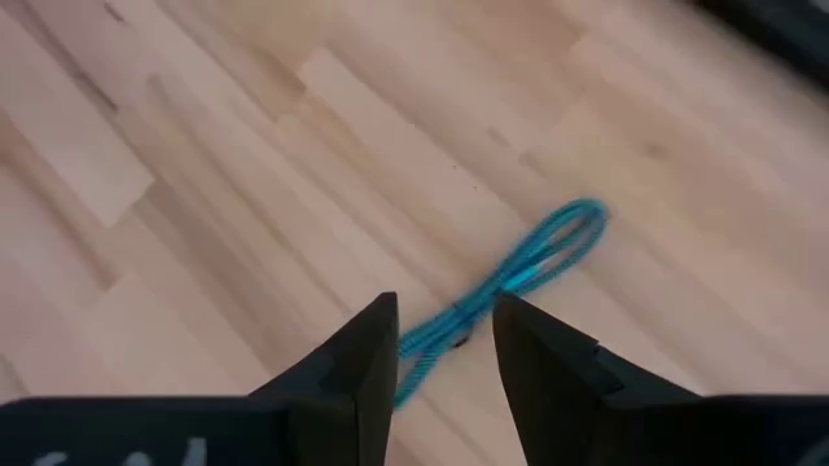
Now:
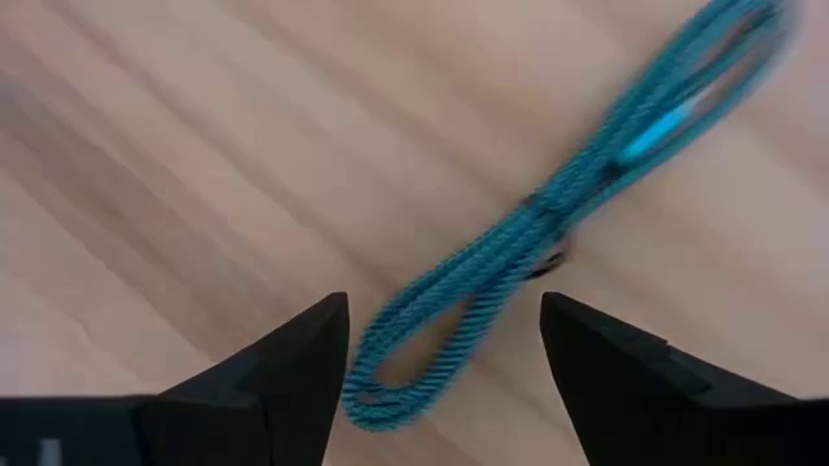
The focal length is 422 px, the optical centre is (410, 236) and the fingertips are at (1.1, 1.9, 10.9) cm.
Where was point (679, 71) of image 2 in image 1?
[541, 242]
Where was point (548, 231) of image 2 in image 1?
[462, 322]
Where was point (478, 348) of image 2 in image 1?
[421, 385]
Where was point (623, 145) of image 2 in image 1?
[505, 280]
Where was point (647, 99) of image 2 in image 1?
[520, 257]
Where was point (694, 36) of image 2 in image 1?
[550, 224]
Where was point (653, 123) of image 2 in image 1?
[523, 270]
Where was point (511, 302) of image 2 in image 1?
[441, 360]
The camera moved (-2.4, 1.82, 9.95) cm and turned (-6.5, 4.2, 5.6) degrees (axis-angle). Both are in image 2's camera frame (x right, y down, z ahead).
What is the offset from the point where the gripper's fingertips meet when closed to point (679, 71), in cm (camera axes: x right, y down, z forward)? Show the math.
In image 1: (541, 242)
Lens distortion: small
With the camera's turn undone = (541, 242) rotated by (6.5, -4.2, -5.6) degrees = (506, 183)
Disparity in x = 506 - 679 = -173 px
Pixels from centre = 506 - 410 = 96 px
Depth = (focal length * move right - pixels from centre * move ahead) / disparity = (422 * (-2.4) - 96 * 9.95) / (-173) = (-1012.8 - 955.2) / (-173) = -1968 / (-173) = 11.4 cm
Right of the camera = (x - centre x) * depth / focal length = (679 - 410) * 11.4 / 422 = 7.3 cm
Down from the camera = (y - centre y) * depth / focal length = (71 - 236) * 11.4 / 422 = -4.5 cm
From the fingertips = (right, down, depth) - fingertips = (7.3, -4.5, 11.4) - (1.1, 1.9, 10.9) = (6.2, -6.4, 0.5) cm
Between the fingers? no
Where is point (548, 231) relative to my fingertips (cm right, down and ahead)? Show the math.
In image 1: (462, 322)
Lens distortion: small
With the camera's turn undone = (462, 322) rotated by (6.5, -4.2, -5.6) degrees = (436, 269)
Disparity in x = 436 - 548 = -112 px
Pixels from centre = 436 - 410 = 26 px
Depth = (focal length * move right - pixels from centre * move ahead) / disparity = (422 * (-2.4) - 26 * 9.95) / (-112) = (-1012.8 - 258.7) / (-112) = -1271.5 / (-112) = 11.4 cm
Right of the camera = (x - centre x) * depth / focal length = (548 - 410) * 11.4 / 422 = 3.7 cm
Down from the camera = (y - centre y) * depth / focal length = (231 - 236) * 11.4 / 422 = -0.1 cm
From the fingertips = (right, down, depth) - fingertips = (3.7, -0.1, 11.4) - (1.1, 1.9, 10.9) = (2.6, -2.0, 0.5) cm
Between the fingers? maybe
